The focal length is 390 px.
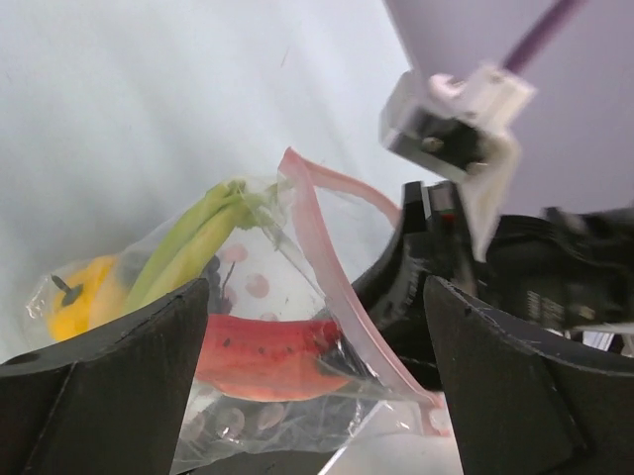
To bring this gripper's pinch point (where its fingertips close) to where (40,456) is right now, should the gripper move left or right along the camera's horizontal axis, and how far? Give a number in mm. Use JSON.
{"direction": "left", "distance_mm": 44}

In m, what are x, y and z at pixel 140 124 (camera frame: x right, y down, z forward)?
(-0.172, -0.111, 0.388)

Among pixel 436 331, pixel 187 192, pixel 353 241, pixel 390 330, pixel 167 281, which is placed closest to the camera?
pixel 436 331

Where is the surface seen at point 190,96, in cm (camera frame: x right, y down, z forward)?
(-13.2, -15.1, 42.2)

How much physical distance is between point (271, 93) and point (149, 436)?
0.45m

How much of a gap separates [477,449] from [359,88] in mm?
553

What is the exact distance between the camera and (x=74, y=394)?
6.9 centimetres

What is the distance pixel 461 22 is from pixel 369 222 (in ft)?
1.29

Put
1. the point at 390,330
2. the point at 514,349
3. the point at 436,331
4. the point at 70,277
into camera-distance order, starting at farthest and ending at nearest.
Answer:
1. the point at 70,277
2. the point at 390,330
3. the point at 436,331
4. the point at 514,349

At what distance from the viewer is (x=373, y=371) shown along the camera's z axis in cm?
22.5

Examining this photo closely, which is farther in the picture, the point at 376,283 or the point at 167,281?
the point at 167,281

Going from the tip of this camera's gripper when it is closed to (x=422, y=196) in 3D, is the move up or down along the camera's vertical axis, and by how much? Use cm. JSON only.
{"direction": "up", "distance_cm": 3.7}

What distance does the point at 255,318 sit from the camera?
1.455ft

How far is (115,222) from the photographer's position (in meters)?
0.37

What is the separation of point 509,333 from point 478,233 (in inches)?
3.38

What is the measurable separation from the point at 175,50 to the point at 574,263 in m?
0.42

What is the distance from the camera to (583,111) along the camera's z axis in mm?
596

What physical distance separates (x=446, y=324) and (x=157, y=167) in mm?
349

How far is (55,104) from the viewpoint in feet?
1.14

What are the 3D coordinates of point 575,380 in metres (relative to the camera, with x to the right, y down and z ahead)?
(0.043, 0.024, 0.062)

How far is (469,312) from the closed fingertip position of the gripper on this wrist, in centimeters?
6.2

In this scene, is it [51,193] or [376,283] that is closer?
[376,283]

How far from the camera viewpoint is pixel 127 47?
389 mm

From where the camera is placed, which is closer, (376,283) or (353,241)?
(376,283)

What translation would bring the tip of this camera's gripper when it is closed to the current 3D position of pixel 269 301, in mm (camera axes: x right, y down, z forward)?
(-48, 60, 307)

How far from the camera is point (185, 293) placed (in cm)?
12.6

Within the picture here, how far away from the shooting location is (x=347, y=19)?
22.87 inches
